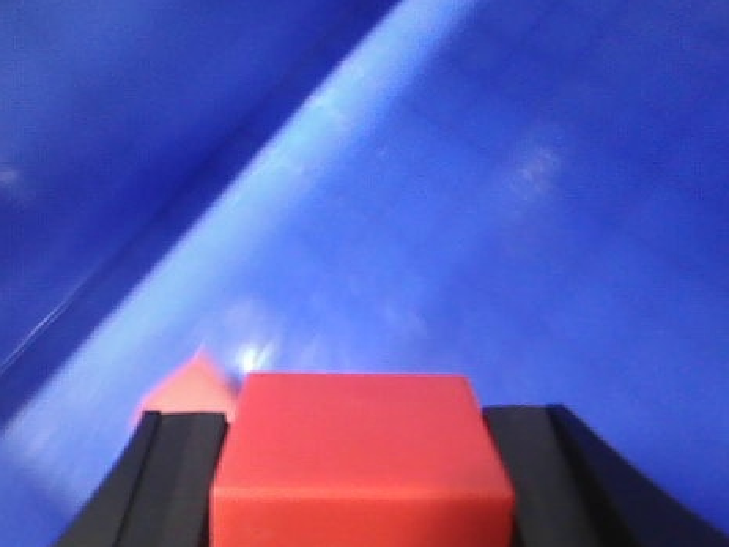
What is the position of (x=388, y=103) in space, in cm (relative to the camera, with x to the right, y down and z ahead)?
(1.2, -8.9, 40.6)

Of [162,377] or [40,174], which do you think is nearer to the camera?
[40,174]

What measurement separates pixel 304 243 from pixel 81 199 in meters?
0.104

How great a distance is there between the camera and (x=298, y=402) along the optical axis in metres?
0.107

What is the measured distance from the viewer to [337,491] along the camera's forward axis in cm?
8.6

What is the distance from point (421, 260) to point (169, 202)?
0.132 m

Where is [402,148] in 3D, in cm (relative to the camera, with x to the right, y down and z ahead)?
(1.9, -6.3, 39.4)

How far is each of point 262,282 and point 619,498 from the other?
0.295m

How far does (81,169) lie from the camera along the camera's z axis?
0.327m

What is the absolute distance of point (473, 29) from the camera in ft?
1.379

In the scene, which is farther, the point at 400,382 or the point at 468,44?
the point at 468,44

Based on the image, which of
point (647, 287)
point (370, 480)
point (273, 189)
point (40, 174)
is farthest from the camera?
point (273, 189)

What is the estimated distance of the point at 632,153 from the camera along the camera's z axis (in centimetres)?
37.9

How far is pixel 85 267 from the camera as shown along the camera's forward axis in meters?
0.365

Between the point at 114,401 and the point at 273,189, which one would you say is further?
the point at 273,189

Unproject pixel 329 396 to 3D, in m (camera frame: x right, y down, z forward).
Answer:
(-0.005, 0.017, 0.109)

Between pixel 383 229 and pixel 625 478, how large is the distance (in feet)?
0.949

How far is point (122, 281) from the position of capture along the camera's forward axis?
14.81 inches

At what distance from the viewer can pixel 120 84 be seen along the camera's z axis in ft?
1.039

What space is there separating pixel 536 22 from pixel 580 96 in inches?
2.08

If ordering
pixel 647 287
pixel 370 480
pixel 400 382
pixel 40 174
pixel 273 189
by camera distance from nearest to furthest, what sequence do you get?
pixel 370 480 → pixel 400 382 → pixel 40 174 → pixel 647 287 → pixel 273 189

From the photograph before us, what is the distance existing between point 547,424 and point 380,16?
36.0cm

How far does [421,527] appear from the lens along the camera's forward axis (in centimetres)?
8.8
